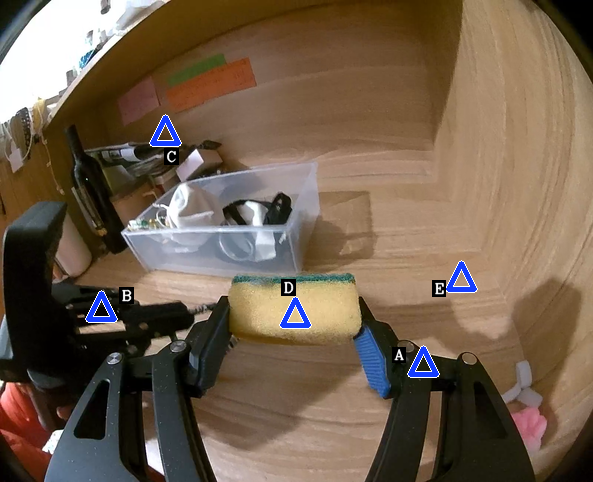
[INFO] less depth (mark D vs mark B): mark D
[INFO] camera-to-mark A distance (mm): 63
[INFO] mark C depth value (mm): 426
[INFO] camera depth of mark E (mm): 190
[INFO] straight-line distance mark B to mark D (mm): 159
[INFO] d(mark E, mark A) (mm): 183
